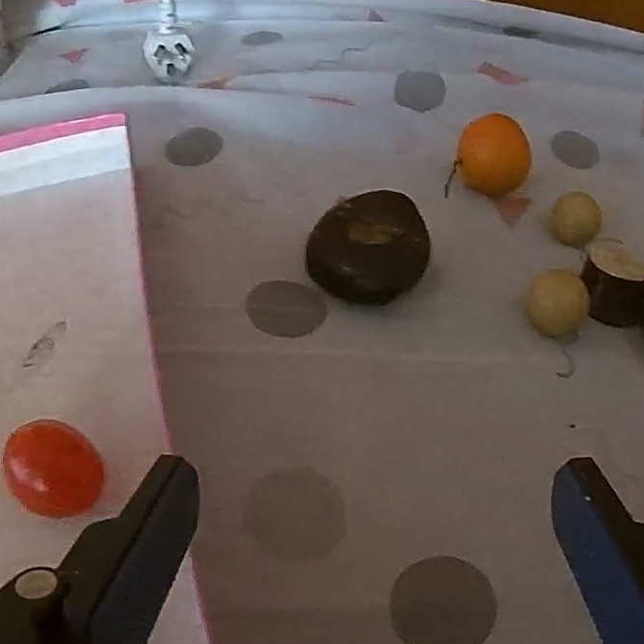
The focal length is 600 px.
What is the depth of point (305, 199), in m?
0.269
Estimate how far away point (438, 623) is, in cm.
14.9
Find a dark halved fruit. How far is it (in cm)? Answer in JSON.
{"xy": [370, 250], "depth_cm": 22.0}
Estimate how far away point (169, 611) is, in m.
0.139
